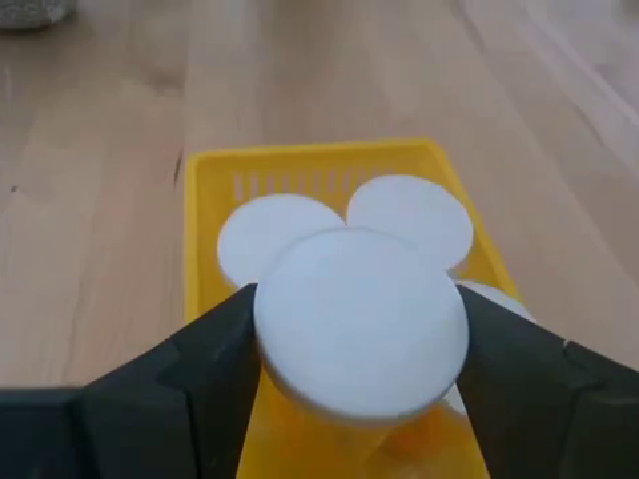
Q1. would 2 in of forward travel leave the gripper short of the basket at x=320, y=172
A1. yes

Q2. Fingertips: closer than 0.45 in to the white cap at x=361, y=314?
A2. no

